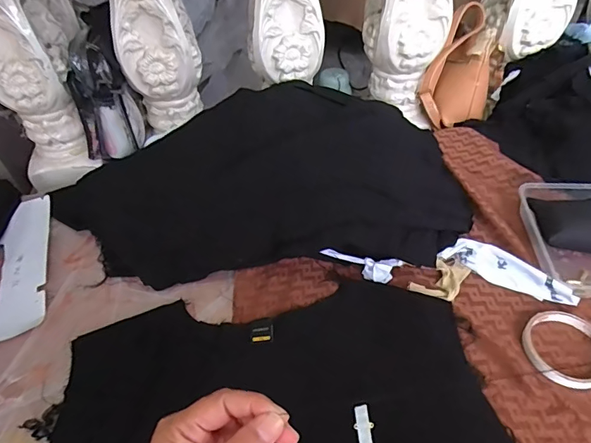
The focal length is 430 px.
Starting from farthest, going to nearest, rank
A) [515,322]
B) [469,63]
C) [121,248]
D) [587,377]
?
[469,63] → [121,248] → [515,322] → [587,377]

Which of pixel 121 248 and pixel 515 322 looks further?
pixel 121 248

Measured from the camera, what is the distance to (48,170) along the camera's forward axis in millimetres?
750

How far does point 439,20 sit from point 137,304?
60.3 centimetres

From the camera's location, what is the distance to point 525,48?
72.6 cm

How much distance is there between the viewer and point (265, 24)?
2.094 ft

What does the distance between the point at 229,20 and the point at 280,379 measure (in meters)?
0.88

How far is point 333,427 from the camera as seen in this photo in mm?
421

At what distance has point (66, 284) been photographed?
0.56m

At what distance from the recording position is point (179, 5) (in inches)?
26.12

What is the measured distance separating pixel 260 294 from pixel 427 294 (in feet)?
0.66

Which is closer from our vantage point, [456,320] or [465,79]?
[456,320]

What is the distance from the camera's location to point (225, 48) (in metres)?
1.04

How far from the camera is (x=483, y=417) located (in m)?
0.41

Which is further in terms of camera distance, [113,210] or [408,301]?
[113,210]

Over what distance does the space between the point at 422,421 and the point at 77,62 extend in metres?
0.64

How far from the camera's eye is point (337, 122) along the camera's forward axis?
1.805 ft

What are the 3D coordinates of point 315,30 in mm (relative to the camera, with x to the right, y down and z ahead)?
(31, -285, 655)

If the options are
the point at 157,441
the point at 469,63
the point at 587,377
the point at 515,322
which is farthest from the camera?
the point at 469,63

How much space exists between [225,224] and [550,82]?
53.2cm

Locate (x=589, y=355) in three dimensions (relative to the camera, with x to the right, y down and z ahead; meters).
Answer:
(0.310, 0.141, 0.457)

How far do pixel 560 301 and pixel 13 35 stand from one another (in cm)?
76.5

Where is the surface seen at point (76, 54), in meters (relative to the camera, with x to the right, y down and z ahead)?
(-0.314, -0.239, 0.624)
